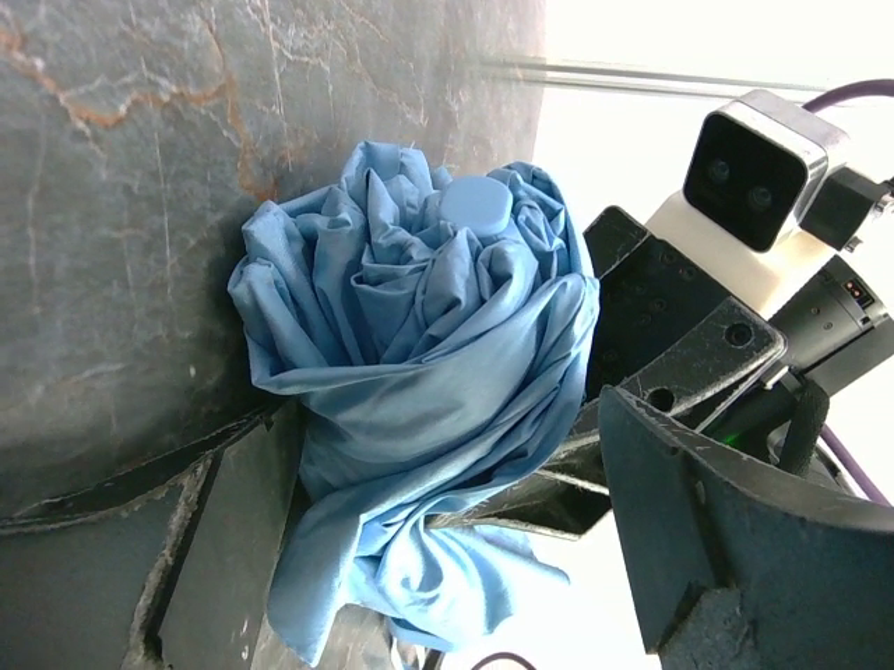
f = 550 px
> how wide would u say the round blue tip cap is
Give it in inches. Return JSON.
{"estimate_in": 0.6}
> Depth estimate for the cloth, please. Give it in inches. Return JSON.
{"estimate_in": 4.6}
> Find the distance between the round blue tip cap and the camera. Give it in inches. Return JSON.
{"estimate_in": 4.8}
